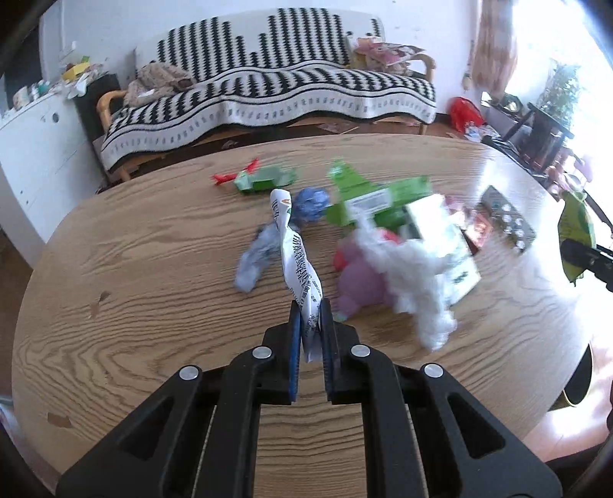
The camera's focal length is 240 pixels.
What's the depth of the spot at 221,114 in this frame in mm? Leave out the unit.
774
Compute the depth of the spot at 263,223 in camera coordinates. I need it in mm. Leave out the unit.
264
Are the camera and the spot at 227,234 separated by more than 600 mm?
no
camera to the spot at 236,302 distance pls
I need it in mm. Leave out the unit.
200
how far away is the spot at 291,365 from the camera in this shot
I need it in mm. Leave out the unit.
72
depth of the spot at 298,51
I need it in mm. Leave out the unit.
1027
